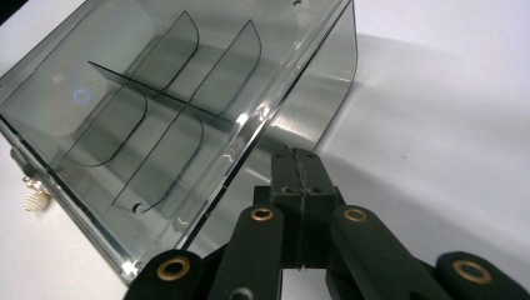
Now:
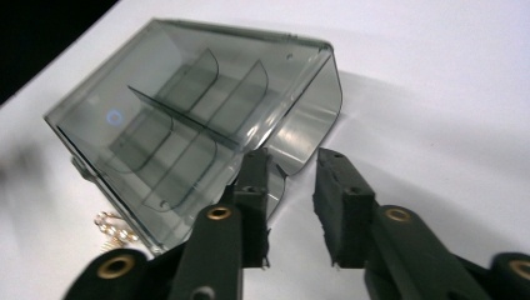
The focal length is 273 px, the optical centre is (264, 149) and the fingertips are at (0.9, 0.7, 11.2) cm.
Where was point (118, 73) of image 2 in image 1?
[73, 45]
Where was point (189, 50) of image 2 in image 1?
[162, 16]
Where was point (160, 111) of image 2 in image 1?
[131, 91]
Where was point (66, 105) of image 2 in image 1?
[7, 84]
